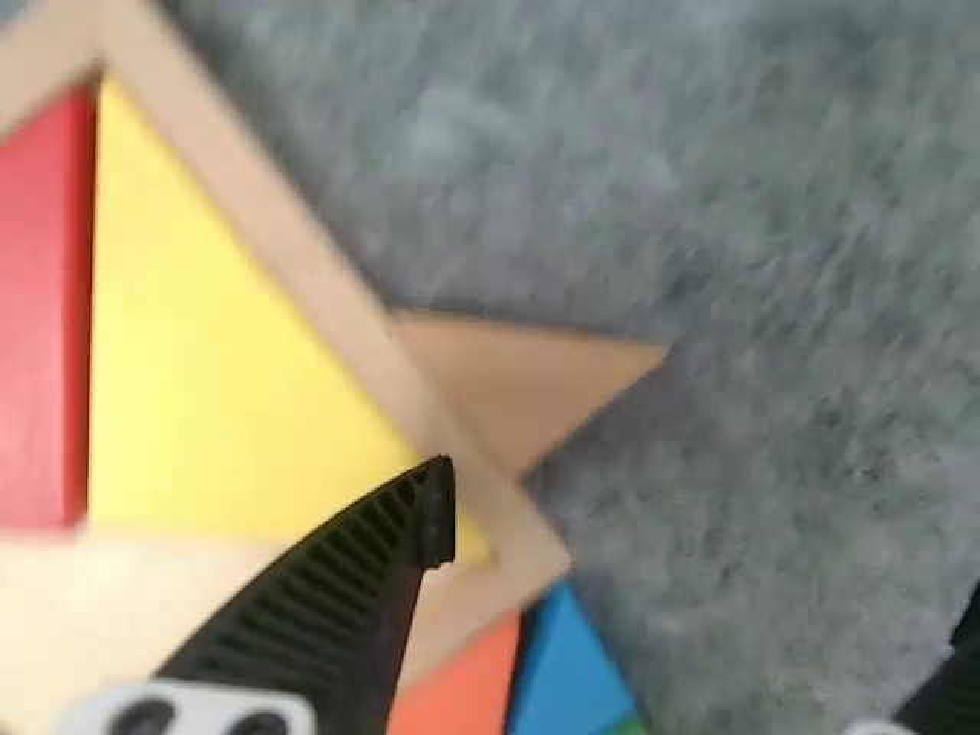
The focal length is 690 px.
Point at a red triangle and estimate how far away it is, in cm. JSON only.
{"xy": [39, 307], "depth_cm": 10.6}
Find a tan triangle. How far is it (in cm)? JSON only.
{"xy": [529, 385], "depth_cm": 11.8}
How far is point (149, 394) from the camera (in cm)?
11.5
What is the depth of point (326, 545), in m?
0.098
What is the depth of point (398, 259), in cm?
11.8
